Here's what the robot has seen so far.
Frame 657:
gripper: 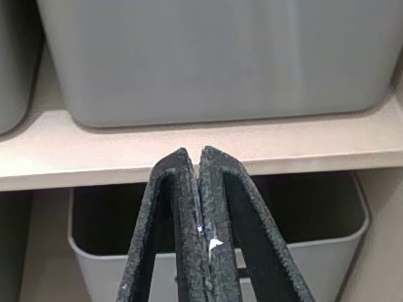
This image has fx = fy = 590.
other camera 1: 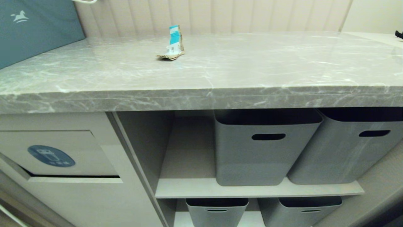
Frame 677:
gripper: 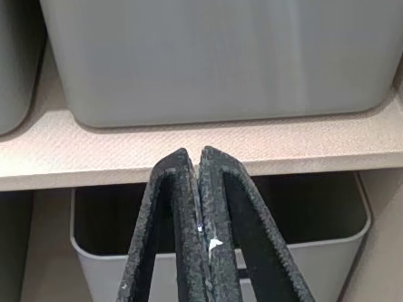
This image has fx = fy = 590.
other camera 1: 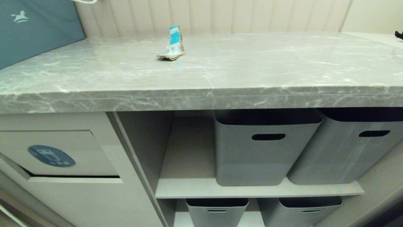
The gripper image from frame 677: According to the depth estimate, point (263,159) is 15.8 in from the camera.
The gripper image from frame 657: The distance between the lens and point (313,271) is 20.4 in.
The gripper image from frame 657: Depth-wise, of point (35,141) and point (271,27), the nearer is point (271,27).
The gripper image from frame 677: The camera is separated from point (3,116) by 15.6 in.
